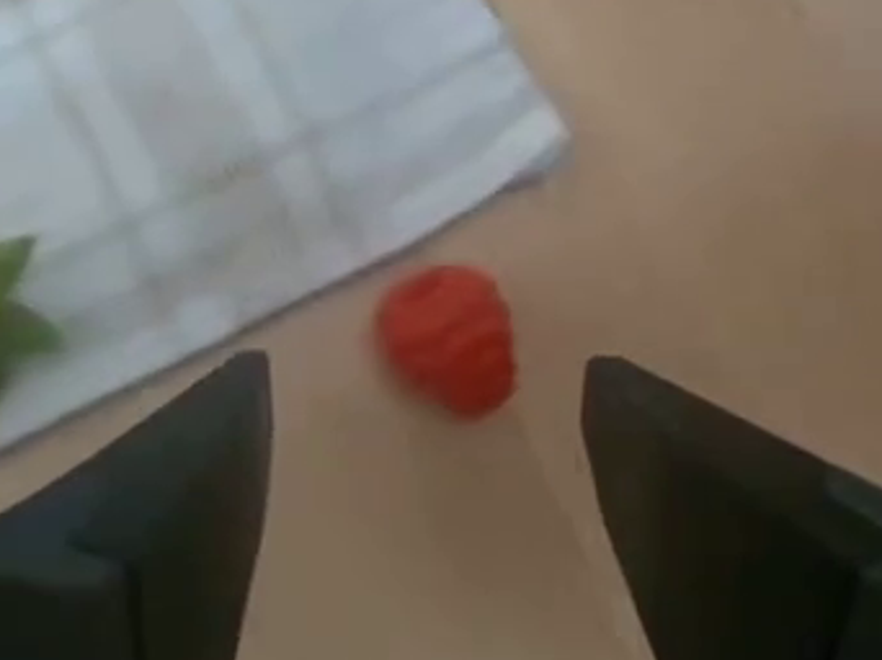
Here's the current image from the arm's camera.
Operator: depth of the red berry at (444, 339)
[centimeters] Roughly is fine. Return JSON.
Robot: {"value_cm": 14}
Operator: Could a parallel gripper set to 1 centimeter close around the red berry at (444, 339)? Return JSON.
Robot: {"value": false}
